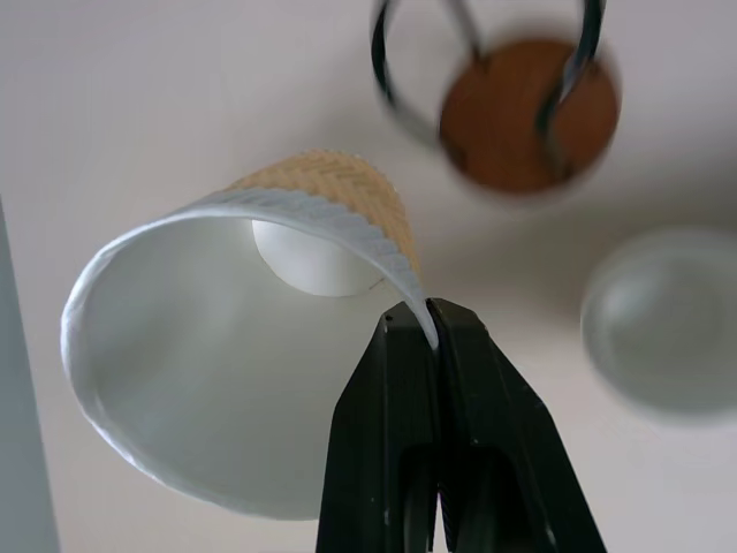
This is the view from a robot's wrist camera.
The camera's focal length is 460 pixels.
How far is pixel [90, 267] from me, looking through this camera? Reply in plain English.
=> I'd estimate 72 mm.
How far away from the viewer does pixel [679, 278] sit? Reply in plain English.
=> That's 239 mm.
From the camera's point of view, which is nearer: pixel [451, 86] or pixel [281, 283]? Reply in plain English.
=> Pixel [281, 283] sits closer.
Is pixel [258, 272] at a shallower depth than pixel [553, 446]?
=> No.
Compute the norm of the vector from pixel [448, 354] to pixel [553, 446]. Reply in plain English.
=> My estimate is 19 mm.
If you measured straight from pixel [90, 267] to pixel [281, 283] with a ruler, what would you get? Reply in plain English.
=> Roughly 100 mm in a straight line.
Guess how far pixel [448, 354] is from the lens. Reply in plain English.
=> The depth is 71 mm.
